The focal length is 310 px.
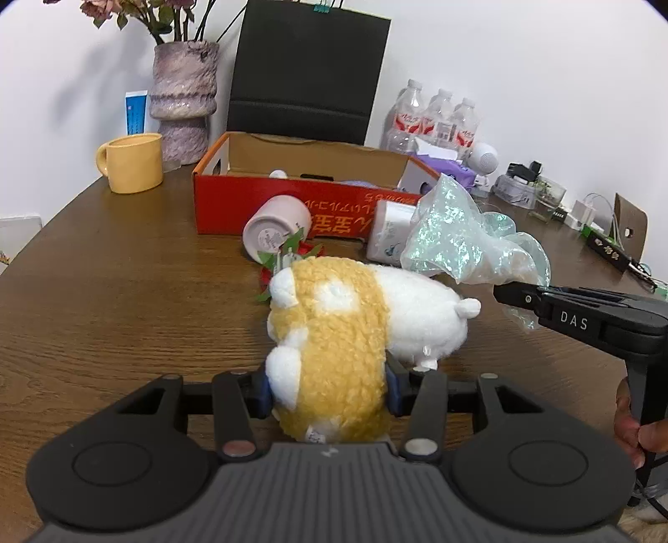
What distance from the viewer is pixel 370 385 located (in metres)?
0.111

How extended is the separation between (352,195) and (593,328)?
0.860 ft

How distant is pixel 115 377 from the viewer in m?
0.165

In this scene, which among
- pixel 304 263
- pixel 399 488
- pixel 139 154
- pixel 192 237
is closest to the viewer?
pixel 399 488

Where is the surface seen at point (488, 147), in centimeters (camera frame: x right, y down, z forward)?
(38.5, -32.8, 64.6)

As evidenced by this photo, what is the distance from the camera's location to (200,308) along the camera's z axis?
0.235 meters

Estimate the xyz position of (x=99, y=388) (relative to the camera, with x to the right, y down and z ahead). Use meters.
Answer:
(-0.154, 0.071, 0.155)

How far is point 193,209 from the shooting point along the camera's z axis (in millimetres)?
372

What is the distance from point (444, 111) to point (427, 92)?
61mm

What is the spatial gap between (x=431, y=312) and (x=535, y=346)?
197mm

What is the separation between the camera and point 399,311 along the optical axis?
155 millimetres

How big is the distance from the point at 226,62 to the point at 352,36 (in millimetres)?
266

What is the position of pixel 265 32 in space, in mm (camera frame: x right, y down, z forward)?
(-112, -419, 395)

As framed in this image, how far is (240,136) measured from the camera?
46.5 cm

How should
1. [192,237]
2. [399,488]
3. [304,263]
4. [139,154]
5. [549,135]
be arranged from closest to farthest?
[399,488], [304,263], [192,237], [139,154], [549,135]

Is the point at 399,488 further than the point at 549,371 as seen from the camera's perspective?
No

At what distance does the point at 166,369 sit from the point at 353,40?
21.81 inches

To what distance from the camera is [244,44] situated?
39.9 centimetres

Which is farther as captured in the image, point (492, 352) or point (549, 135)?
point (549, 135)

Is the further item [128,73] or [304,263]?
[128,73]

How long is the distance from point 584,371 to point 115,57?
0.966 metres

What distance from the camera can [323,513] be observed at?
0.136 ft

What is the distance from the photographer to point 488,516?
0.120 ft
